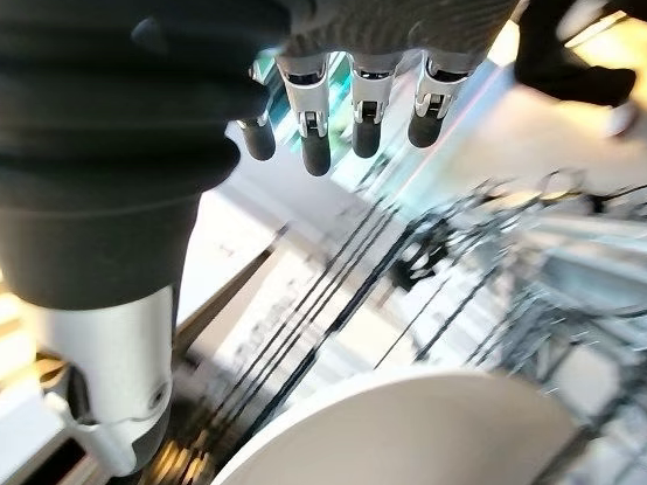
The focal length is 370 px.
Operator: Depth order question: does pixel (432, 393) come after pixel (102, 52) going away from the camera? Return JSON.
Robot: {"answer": true}
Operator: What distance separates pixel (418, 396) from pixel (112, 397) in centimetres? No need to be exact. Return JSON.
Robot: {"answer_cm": 14}
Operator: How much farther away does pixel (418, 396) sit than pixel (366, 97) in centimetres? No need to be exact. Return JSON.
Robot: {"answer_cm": 3}
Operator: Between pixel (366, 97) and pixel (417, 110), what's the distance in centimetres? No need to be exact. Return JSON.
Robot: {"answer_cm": 2}
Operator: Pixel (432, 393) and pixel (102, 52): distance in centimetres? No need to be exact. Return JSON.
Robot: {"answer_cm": 20}
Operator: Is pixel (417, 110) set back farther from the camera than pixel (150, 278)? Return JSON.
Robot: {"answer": true}
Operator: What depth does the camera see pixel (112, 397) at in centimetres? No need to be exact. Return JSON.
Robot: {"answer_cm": 10}
